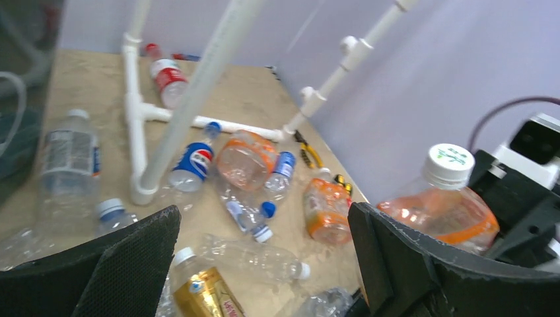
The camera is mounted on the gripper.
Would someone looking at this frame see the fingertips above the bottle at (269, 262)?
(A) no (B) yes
(B) yes
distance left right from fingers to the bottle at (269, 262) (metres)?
0.020 metres left.
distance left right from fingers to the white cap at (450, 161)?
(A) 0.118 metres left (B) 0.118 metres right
(B) 0.118 metres right
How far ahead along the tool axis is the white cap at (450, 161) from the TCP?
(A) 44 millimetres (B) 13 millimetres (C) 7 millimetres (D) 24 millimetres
(A) 44 millimetres
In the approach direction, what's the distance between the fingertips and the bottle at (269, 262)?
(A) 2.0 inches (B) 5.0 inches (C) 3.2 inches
(B) 5.0 inches
